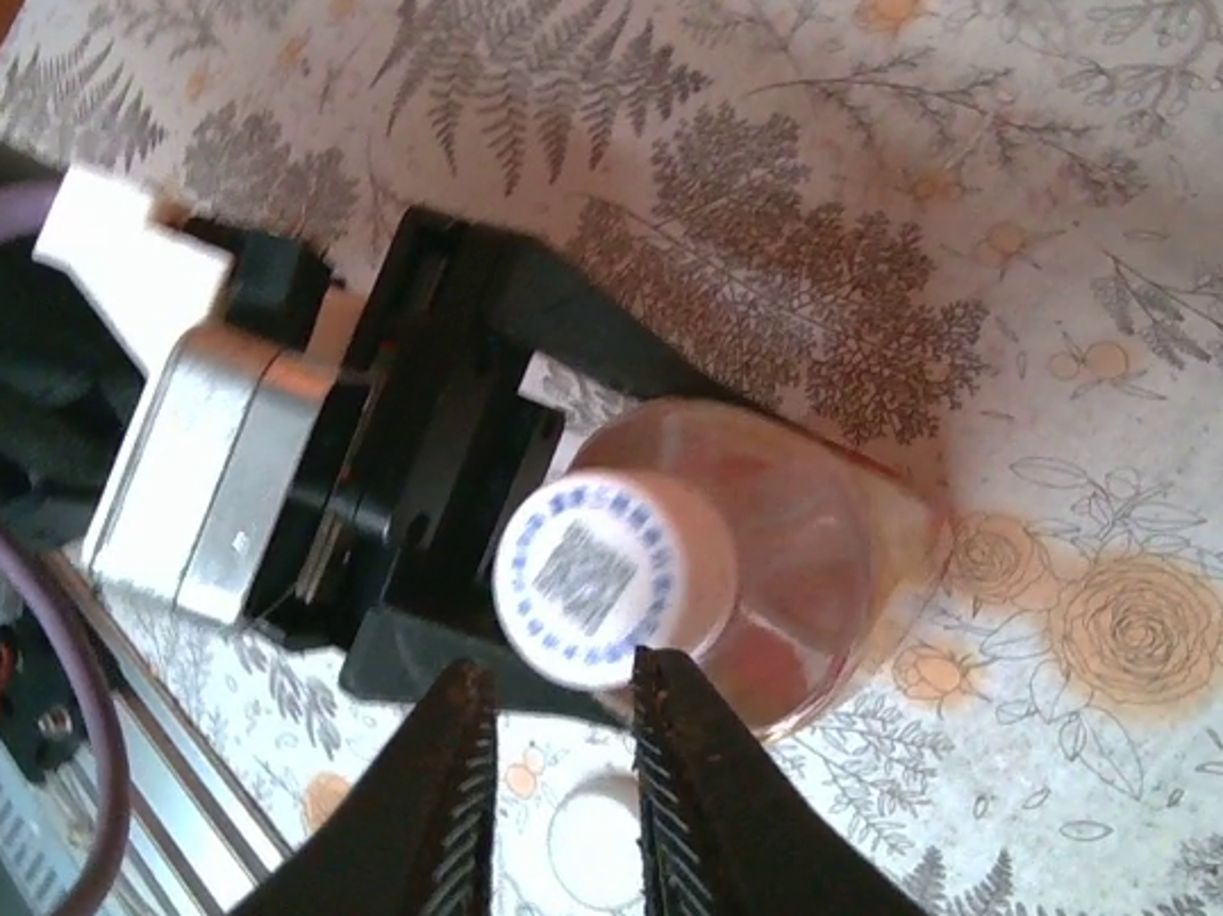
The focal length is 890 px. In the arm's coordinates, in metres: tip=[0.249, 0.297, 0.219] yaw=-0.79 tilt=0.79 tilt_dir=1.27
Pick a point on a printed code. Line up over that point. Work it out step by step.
Printed code: pixel (585, 573)
Going straight down, the gripper lands at: (634, 676)
Error right in the image ≈ -0.006 m
Error up in the image ≈ 0.013 m
Image right, in the arm's axes = (cos(yaw), sin(yaw)) = (cos(-0.79), sin(-0.79)) = (0.704, -0.710)
Image up, in the arm's axes = (-sin(yaw), cos(yaw)) = (0.710, 0.704)
Move = error right × image right + error up × image up = -0.006 × (0.704, -0.710) + 0.013 × (0.710, 0.704) = (0.005, 0.013) m
Goal = tip + move = (0.249, 0.297) + (0.005, 0.013) = (0.254, 0.310) m
Length of the move = √(0.005² + 0.013²) = 0.014 m
Lined up before moving (within 0.02 m)? 0.014 < 0.02, so yes
